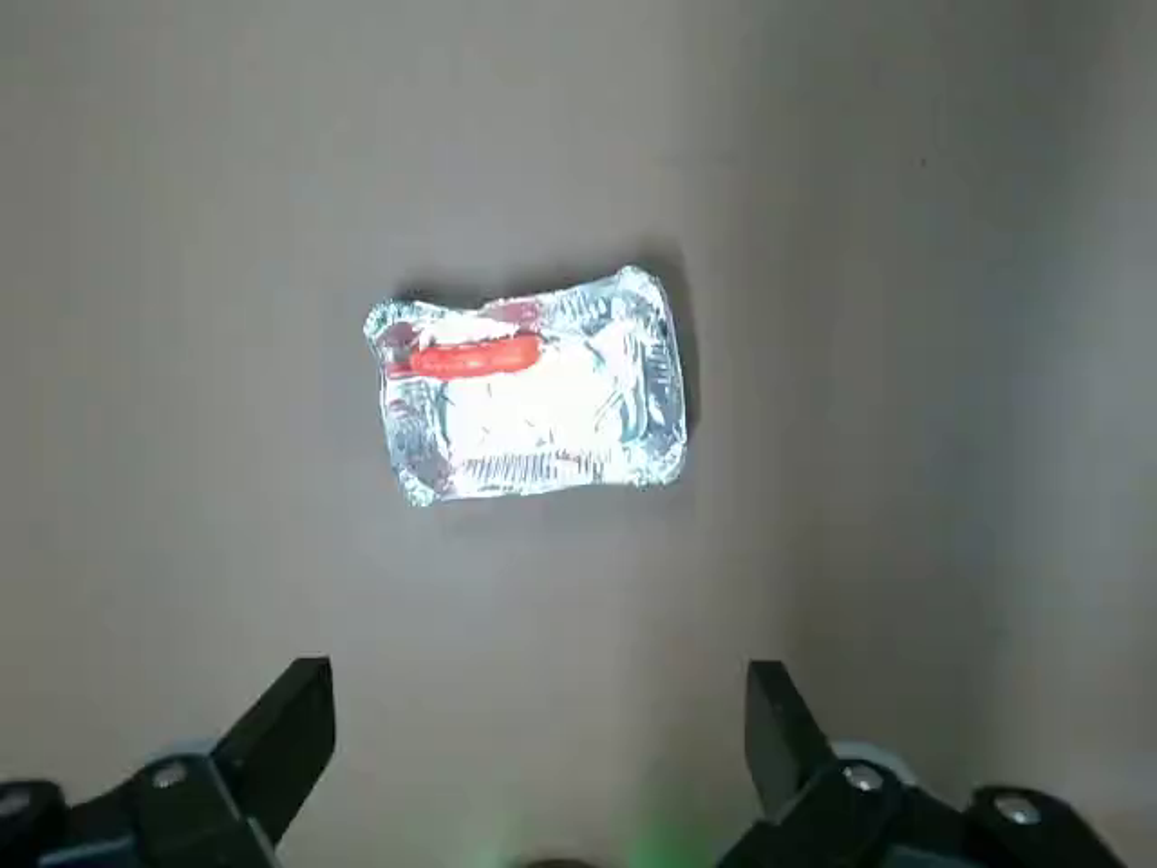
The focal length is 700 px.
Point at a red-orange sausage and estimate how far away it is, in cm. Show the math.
Position in the image: (508, 353)
Edge pixels: (410, 366), (540, 350)
Size in pixels = √((540 − 410)² + (366 − 350)²) = 131 px
True size ≈ 9.7 cm
Depth = focal length × true size / size in pixels = 700 × 9.7 / 131 = 51.8 cm
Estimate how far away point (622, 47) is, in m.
0.497
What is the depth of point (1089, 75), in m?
0.488
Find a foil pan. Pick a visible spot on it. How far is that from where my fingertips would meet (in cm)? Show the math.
Where the fingertips would meet: at (544, 671), depth ≈ 15.6 cm
Foil pan: at (552, 389), depth ≈ 53.4 cm
Forward = object depth − fingertip depth = 53.4 − 15.6 = 37.8 cm
Right of the fingertips ≈ -1.4 cm
Down from the fingertips ≈ -9.2 cm
Total distance = √(forward² + right² + down²) = √(37.8² + (-1.4)² + (-9.2)²) = 38.9 cm
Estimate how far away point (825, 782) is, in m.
0.096
